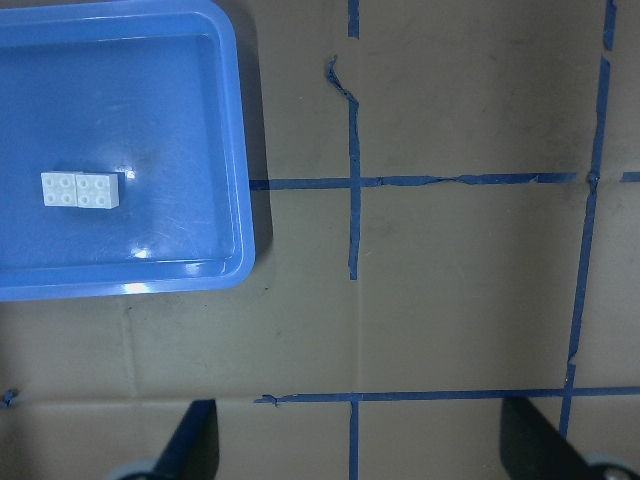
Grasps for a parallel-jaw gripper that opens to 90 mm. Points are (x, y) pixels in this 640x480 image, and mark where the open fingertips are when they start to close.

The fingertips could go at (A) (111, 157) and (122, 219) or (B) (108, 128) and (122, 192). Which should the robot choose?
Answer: A

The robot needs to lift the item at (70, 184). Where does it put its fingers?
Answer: [[82, 161], [87, 214]]

